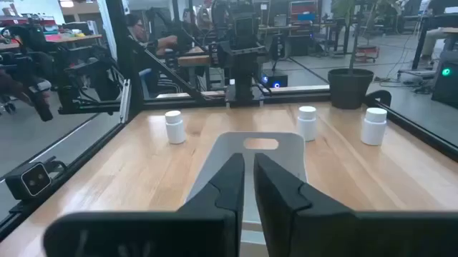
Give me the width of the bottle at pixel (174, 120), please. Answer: 1.6 inches
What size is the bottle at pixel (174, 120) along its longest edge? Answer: 3.0 inches
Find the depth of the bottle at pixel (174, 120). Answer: 20.7 inches
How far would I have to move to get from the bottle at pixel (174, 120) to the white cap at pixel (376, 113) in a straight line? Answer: 16.7 inches
